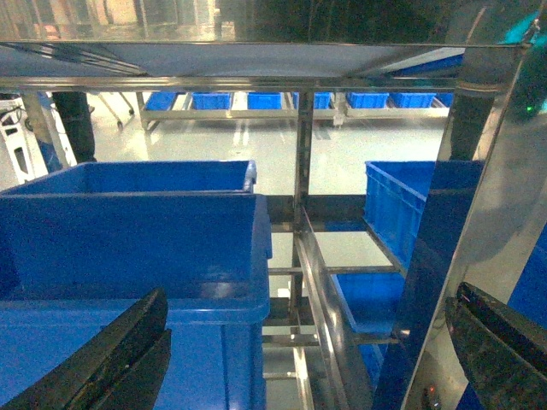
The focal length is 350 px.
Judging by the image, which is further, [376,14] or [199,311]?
[199,311]

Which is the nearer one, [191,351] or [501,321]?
[501,321]

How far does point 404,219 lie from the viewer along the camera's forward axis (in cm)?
69.4

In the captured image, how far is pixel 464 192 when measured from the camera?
15.1cm

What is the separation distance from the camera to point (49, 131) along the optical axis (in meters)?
0.867

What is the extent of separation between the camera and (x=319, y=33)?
123 millimetres

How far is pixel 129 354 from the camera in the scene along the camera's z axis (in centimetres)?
7.8

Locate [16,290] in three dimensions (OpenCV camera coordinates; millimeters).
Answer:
(-468, 137, 607)

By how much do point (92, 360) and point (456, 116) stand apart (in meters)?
0.157

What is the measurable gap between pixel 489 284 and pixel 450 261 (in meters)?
0.030

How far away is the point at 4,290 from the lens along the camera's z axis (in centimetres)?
59.1

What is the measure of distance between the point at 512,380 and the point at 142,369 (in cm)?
8.6

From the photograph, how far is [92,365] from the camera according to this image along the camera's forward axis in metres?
0.068

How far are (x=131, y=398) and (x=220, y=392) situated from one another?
11.25 inches

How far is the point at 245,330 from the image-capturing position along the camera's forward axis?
0.305m

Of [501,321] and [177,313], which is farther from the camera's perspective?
[177,313]

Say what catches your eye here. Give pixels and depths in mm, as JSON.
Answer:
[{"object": "shelf", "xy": [301, 171], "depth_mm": 940}]

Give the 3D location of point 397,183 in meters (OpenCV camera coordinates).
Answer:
(0.243, -0.064, 0.723)
